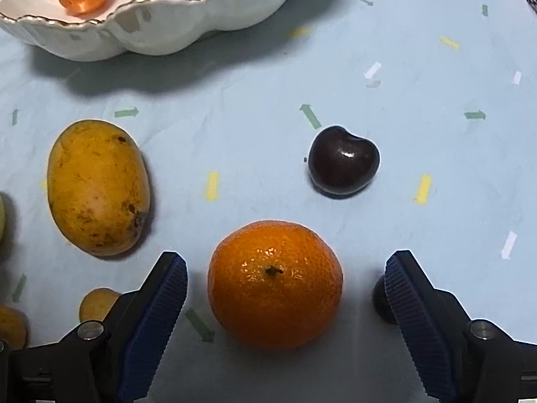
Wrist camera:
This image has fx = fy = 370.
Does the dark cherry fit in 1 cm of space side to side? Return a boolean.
false

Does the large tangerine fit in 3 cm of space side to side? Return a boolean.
false

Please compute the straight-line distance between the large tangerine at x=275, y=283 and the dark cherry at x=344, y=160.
6.1 cm

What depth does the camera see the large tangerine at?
10.8 cm

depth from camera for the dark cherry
14.7 cm

